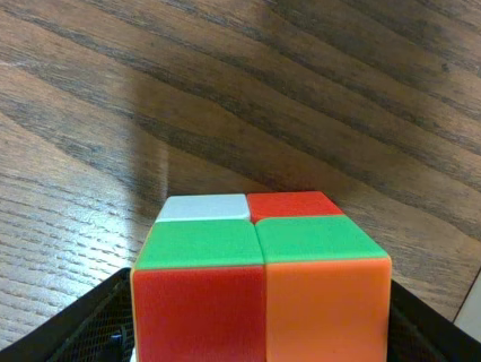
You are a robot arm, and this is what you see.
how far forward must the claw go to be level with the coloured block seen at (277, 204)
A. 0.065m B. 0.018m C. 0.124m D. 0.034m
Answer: B
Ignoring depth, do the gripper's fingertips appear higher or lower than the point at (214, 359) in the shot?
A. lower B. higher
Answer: B
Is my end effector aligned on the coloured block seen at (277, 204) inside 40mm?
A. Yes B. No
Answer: A
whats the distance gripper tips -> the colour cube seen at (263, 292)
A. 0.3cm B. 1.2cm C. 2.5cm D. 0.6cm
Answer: C
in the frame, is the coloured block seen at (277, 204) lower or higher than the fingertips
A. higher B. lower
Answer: A
